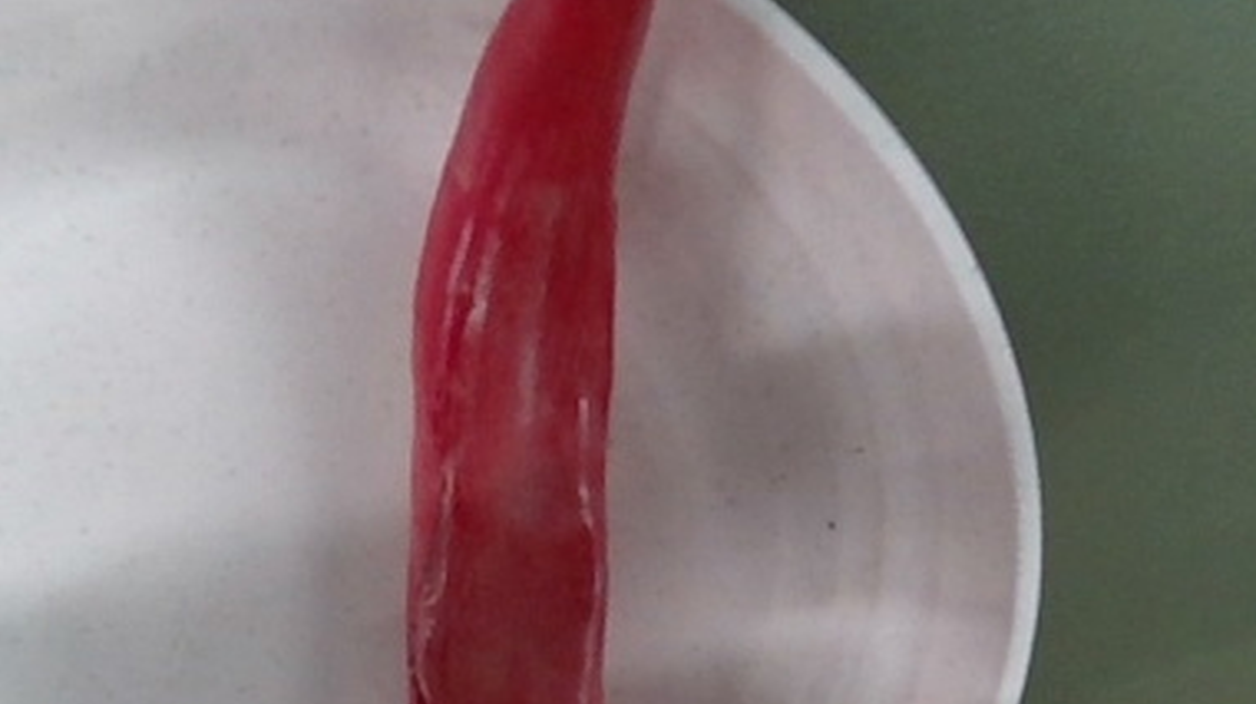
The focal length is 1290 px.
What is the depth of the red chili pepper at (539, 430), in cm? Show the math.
Physical size ≈ 2.3 cm
Endpoints: (413, 422), (611, 435)
Size in the image = √((611 − 413)² + (435 − 422)²) = 198 px
Distance from the camera = focal length × physical size ÷ size in the image = 1290 × 2.3 ÷ 198 = 15.0 cm
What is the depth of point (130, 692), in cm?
18.8
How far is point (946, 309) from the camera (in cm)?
14.6
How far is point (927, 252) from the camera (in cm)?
14.3
